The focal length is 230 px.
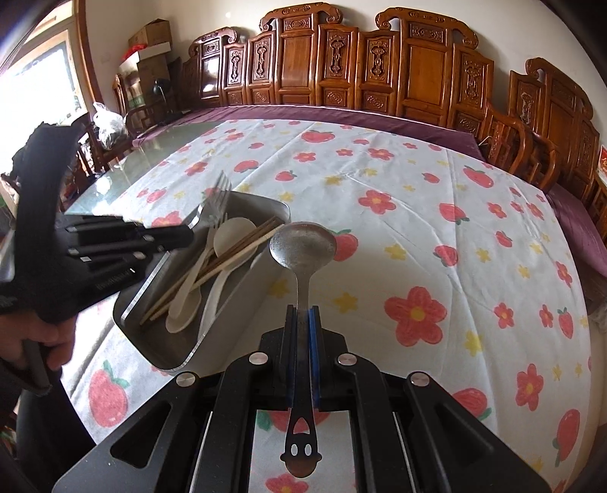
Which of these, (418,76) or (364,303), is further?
(418,76)

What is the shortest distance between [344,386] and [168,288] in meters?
0.248

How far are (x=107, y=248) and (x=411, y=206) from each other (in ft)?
1.175

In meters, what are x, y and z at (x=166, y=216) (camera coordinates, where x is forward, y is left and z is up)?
(0.349, 0.233, 0.068)

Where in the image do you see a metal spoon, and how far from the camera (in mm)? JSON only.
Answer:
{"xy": [302, 243], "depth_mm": 148}

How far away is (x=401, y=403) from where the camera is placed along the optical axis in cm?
6.1

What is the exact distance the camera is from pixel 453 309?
208mm

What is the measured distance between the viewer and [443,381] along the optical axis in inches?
6.41

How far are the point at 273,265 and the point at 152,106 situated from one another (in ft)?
6.015

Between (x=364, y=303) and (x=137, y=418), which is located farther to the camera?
(x=364, y=303)

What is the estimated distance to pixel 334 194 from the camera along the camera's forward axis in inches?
13.47

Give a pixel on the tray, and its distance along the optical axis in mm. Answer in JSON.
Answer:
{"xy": [243, 284], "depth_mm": 190}

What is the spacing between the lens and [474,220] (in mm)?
291

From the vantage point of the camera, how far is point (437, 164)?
400 millimetres

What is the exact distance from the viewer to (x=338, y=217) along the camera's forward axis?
12.16 inches

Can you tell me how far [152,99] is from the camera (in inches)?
47.77

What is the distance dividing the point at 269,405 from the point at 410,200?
34.1 centimetres

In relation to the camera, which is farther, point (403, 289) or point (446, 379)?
point (403, 289)

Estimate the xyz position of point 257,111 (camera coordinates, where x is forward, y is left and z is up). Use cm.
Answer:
(107.4, 24.0, 78.0)
